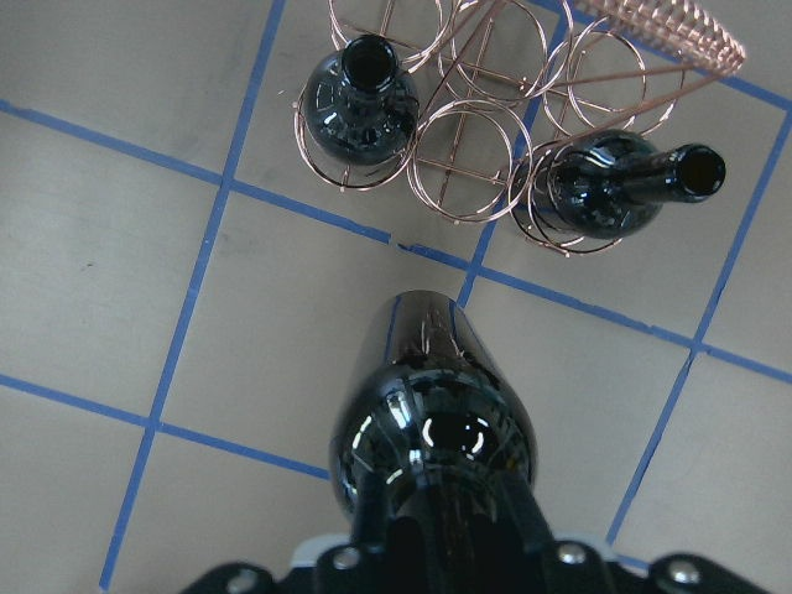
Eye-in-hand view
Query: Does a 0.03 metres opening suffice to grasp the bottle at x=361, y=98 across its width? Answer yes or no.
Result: No.
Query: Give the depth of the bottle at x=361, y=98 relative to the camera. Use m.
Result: 0.274 metres.
